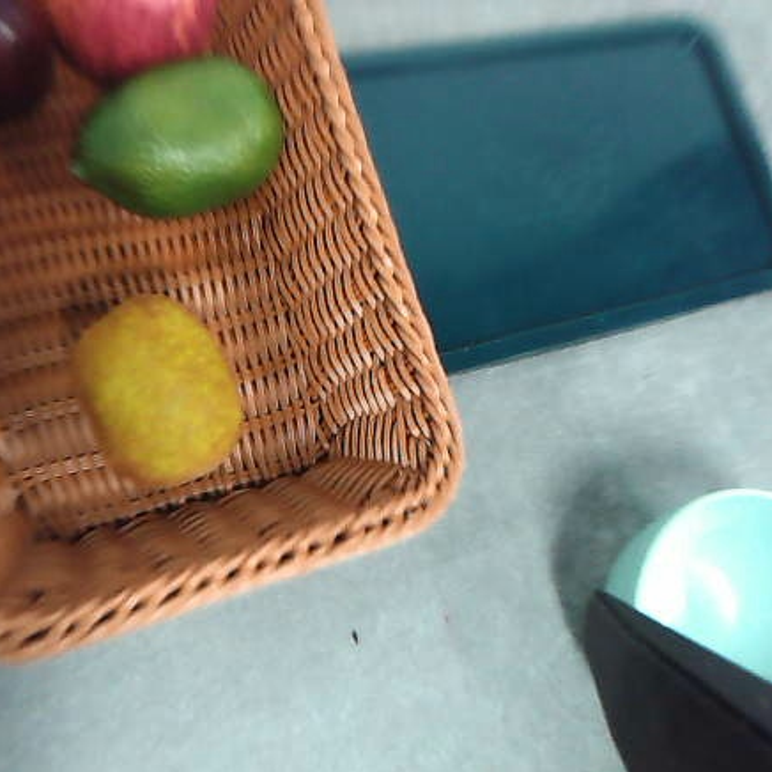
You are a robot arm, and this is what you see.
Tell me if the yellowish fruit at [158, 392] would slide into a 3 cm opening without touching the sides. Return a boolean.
False
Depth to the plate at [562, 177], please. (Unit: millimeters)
Approx. 413 mm.
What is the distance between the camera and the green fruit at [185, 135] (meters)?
Approx. 0.301 m.
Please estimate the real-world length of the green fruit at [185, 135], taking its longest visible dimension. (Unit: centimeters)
Approx. 8.2 cm.
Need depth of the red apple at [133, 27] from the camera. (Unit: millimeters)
Approx. 299 mm.
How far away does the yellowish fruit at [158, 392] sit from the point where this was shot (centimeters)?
Approx. 27.9 cm.
